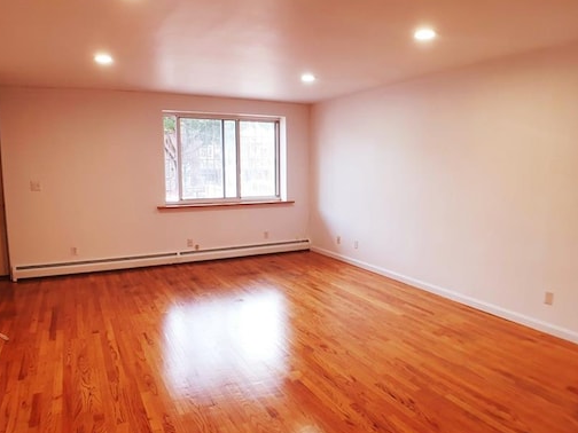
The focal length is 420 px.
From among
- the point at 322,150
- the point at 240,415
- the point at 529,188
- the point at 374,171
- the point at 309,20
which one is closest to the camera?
the point at 240,415

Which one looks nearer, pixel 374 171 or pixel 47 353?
pixel 47 353

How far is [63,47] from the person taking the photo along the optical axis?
3.00m

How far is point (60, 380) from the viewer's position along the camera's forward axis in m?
2.43

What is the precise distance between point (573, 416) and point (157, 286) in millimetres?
3614

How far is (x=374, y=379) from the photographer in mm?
2568

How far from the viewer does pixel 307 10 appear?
243cm

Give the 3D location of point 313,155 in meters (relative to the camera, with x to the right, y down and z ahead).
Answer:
(0.35, -0.90, 6.17)

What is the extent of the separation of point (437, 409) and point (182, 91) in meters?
4.22

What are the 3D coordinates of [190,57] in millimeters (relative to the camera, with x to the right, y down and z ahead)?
(-816, -1319, 3403)

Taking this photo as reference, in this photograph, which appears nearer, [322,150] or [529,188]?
[529,188]

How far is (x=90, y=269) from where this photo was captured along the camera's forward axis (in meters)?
4.90

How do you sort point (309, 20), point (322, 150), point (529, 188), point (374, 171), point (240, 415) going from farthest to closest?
point (322, 150), point (374, 171), point (529, 188), point (309, 20), point (240, 415)

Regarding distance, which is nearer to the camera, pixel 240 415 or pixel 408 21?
pixel 240 415

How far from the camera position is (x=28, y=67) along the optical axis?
11.6 feet

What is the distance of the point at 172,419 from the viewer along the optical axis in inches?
82.5

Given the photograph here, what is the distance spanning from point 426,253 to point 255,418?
2.87 metres

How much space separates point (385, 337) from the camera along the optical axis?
321 centimetres

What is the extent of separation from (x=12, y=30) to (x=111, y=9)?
0.84 meters

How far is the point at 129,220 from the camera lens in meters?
5.09

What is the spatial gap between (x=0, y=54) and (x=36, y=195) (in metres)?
1.93

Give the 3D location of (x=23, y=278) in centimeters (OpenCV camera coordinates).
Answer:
(-306, 72, 460)

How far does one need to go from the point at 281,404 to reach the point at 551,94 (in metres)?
2.99
